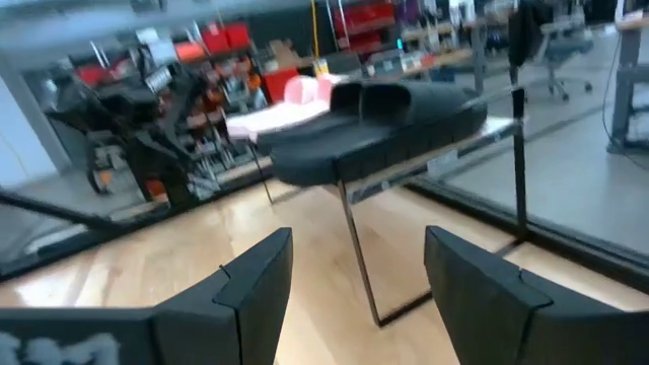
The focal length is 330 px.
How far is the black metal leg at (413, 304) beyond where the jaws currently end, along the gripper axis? 16.9 centimeters
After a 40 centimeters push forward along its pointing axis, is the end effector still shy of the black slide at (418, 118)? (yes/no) no
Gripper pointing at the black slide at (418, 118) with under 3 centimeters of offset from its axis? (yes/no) no
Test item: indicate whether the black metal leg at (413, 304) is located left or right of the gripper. right
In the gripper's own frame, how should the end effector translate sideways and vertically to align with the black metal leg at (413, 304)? right: 7.6 centimeters / down: 17.3 centimeters
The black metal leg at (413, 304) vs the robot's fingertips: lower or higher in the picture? lower
